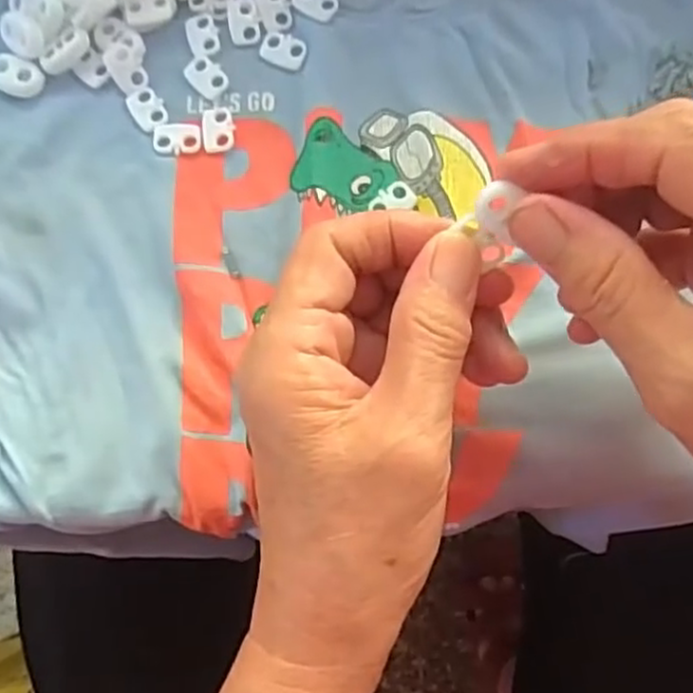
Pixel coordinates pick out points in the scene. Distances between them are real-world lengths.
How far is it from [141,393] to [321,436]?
0.313ft

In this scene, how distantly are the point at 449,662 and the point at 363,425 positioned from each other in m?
0.63

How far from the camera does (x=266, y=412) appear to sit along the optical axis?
7.88 inches

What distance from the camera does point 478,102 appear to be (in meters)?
0.29

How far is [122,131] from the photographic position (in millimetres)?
290

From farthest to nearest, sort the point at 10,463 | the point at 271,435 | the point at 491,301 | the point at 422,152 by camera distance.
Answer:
1. the point at 422,152
2. the point at 10,463
3. the point at 491,301
4. the point at 271,435

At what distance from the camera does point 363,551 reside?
0.631 feet

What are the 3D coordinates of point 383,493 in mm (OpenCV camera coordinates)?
(10, 38, 190)

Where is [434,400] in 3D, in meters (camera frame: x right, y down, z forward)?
(0.024, 0.014, 0.196)

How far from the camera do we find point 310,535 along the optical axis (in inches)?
7.78

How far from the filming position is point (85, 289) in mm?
275

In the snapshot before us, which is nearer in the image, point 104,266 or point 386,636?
point 386,636

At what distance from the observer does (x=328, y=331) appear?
0.21 metres

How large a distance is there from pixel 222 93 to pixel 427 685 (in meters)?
0.64

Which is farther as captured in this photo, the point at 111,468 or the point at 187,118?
the point at 187,118

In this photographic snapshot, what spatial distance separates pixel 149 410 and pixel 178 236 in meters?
0.07

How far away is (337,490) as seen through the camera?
7.60 inches

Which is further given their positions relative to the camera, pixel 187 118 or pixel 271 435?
pixel 187 118

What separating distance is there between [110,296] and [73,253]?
0.02 meters

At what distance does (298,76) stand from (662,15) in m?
0.15

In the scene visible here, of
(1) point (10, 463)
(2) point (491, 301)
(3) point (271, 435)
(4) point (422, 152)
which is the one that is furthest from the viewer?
(4) point (422, 152)

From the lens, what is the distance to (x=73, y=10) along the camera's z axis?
0.29 metres

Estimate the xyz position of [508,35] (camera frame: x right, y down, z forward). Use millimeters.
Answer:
(66, -126, 296)
